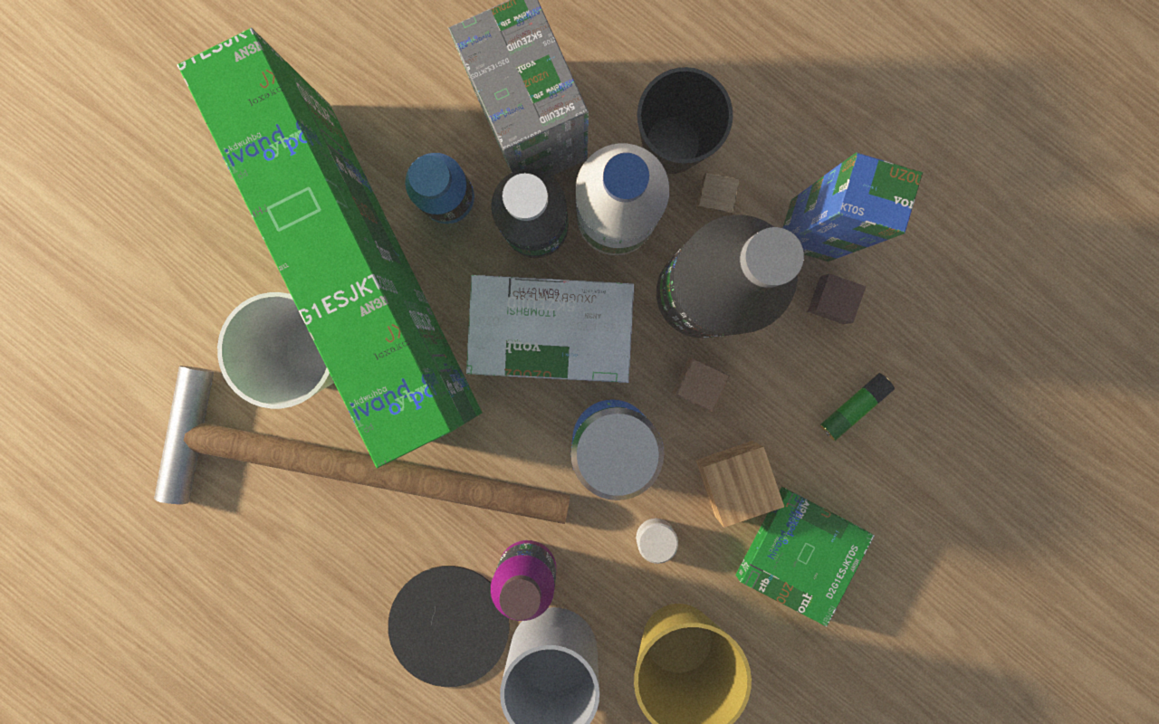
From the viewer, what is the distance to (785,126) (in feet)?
2.60

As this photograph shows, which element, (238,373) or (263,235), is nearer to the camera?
(263,235)

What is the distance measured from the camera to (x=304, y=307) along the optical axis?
60.5 centimetres

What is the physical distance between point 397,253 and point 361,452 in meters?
0.17

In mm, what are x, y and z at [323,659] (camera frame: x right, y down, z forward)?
(-214, 249, 799)

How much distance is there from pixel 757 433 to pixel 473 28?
391 mm

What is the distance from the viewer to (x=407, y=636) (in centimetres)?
79.5

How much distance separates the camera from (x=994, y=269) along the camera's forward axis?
794 mm

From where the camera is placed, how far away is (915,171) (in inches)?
23.77

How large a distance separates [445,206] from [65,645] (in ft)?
1.60

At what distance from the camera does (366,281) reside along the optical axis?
23.82 inches

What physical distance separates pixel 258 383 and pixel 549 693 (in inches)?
13.54

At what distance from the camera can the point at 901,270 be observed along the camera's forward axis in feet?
2.61

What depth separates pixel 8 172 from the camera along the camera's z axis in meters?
0.80

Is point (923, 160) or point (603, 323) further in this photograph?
point (923, 160)

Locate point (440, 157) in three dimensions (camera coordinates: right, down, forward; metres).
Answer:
(-0.105, -0.155, 0.723)

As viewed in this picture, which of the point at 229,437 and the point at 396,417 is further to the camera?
the point at 229,437
